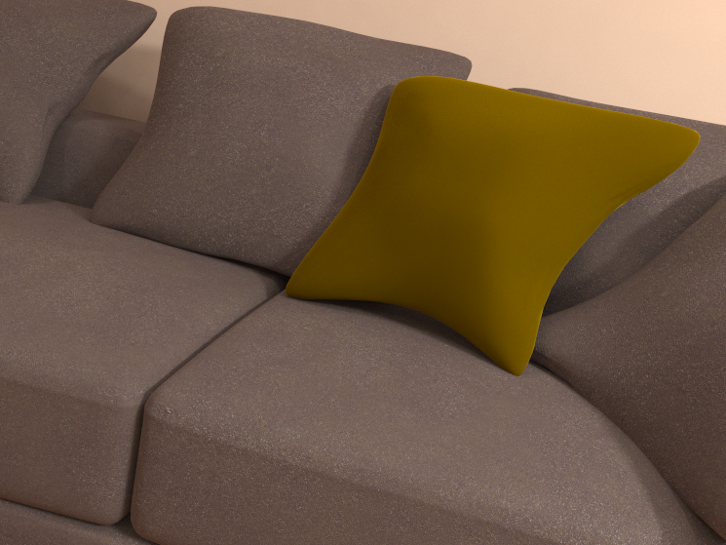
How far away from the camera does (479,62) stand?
2.44 metres

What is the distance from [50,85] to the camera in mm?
2154

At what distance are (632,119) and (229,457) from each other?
0.96 m

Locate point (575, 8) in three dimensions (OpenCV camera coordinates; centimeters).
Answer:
(58, -72, 236)

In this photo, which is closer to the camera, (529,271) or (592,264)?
(529,271)

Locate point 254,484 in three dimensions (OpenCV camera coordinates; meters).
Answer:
(-0.15, 0.29, 1.21)

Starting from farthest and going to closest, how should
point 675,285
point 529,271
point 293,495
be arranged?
point 529,271, point 675,285, point 293,495

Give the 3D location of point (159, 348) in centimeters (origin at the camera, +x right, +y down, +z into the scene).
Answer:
(-33, 12, 137)

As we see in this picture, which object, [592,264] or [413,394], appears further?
[592,264]

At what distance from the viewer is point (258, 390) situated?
4.23ft

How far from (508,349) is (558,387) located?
10 centimetres

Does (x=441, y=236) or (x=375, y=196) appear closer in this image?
(x=441, y=236)

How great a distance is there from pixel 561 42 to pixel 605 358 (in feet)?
4.03

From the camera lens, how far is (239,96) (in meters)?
1.91

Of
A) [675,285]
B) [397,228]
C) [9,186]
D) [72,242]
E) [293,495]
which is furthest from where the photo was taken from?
[9,186]

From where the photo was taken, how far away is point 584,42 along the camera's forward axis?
2.37 meters

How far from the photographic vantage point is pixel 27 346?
1.28 m

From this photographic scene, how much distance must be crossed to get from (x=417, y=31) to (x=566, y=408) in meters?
1.39

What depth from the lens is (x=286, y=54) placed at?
1.95 meters

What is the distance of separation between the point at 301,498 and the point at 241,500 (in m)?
0.09

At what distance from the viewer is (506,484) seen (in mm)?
1169

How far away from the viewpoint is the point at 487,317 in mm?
1520

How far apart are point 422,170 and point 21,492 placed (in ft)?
2.91
